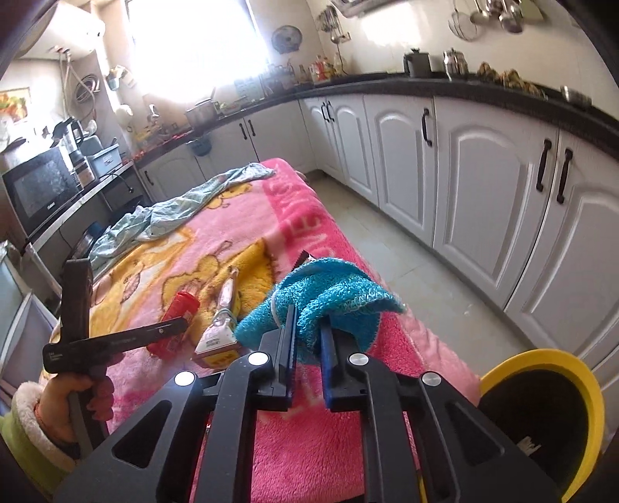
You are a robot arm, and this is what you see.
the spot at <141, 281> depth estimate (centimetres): 38.2
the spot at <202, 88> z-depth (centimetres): 151.8
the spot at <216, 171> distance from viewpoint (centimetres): 153.4
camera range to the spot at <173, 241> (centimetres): 46.7
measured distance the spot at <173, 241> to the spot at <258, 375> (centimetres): 49.0
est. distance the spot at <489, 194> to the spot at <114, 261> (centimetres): 103.7
